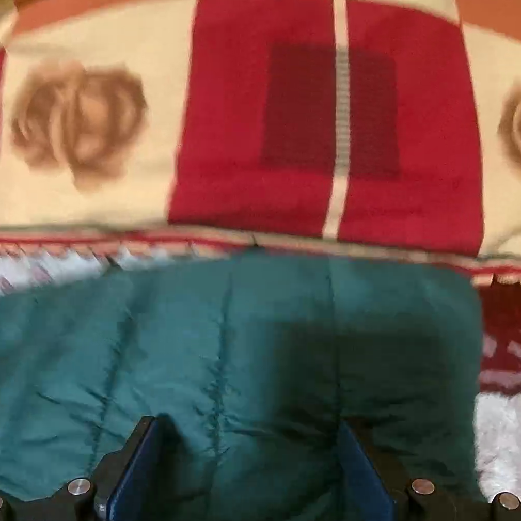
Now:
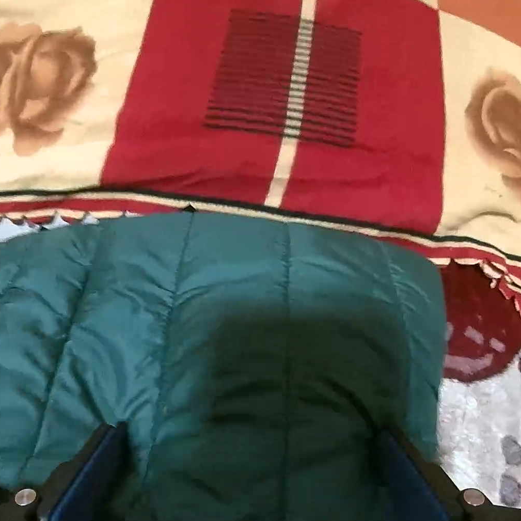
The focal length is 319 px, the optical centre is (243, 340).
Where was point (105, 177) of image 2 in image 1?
[169, 214]
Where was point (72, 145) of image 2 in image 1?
[133, 183]
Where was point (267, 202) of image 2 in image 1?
[324, 235]
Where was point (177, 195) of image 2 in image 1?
[239, 230]
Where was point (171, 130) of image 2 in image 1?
[228, 168]
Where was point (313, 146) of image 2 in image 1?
[361, 176]
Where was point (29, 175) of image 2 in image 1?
[92, 210]
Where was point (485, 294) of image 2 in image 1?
out of view
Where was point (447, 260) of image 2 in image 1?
[490, 279]
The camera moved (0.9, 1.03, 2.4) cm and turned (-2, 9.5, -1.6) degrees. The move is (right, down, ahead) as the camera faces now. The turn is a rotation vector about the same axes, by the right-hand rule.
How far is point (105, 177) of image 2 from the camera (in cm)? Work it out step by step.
Match in image 1: (169, 214)
Lens distortion: too large to triangulate
Estimated depth: about 21.7 cm
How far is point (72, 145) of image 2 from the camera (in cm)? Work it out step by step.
Match in image 1: (133, 183)
Lens distortion: too large to triangulate
Estimated depth: about 20.6 cm
